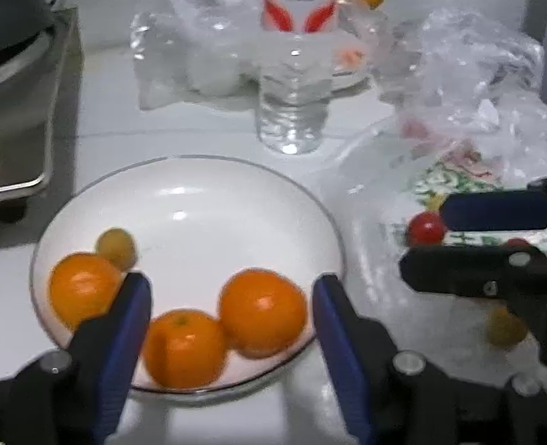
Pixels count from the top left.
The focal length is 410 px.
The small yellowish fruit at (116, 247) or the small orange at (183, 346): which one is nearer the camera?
The small orange
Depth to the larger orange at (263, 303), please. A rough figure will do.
~18 centimeters
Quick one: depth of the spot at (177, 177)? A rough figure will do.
~28 centimeters
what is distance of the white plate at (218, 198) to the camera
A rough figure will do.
~28 centimeters
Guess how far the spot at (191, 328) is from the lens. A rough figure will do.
~17 centimeters
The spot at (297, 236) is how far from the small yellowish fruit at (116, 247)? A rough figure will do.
~11 centimeters
